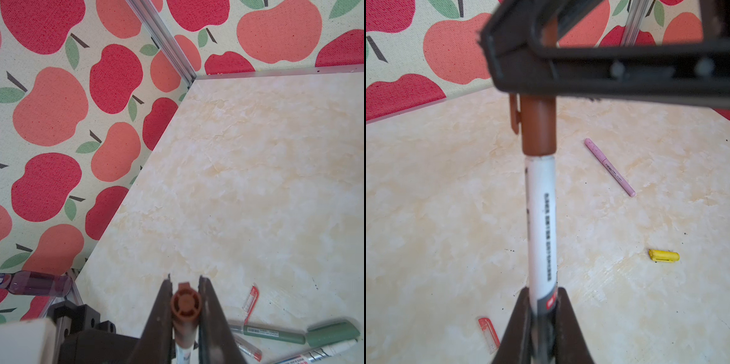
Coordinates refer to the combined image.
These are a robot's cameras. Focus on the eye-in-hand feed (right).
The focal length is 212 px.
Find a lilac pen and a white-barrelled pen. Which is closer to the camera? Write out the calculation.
Lilac pen: pixel (610, 166), depth ≈ 39.4 cm
White-barrelled pen: pixel (540, 221), depth ≈ 7.0 cm
Depths: 7.0 < 39.4
Answer: white-barrelled pen
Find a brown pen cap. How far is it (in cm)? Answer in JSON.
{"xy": [537, 129], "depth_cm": 6.3}
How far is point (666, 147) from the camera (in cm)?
44.7
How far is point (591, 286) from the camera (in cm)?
28.7
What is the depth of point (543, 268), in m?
0.074
